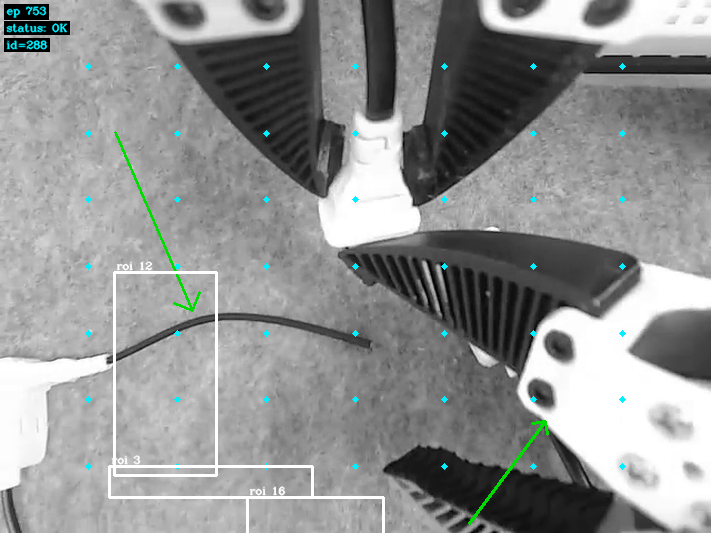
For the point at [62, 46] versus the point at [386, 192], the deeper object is the point at [62, 46].
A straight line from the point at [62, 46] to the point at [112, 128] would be 6.7 centimeters long.
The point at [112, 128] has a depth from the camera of 27.0 centimeters.
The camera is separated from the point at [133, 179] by 26.1 centimeters.
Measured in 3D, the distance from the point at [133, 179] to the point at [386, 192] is 18.9 centimeters.
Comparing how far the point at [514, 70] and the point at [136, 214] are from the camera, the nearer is the point at [514, 70].
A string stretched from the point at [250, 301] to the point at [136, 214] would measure 7.8 centimeters.
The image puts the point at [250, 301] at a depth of 23.6 centimeters.
